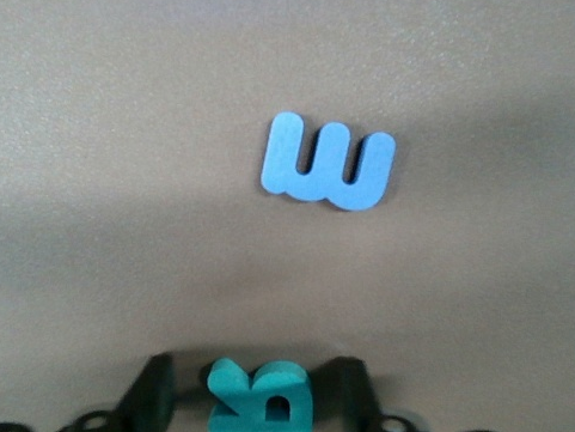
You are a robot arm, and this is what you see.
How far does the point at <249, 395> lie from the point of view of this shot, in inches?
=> 5.8 in or so.
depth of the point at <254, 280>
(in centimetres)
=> Estimated at 14.9 cm.
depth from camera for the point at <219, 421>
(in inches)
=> Around 5.9 in.
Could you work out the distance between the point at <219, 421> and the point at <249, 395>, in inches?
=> They're about 0.5 in apart.
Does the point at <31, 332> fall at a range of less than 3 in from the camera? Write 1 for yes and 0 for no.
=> 0
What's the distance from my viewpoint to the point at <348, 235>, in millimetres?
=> It's roughly 147 mm from the lens.
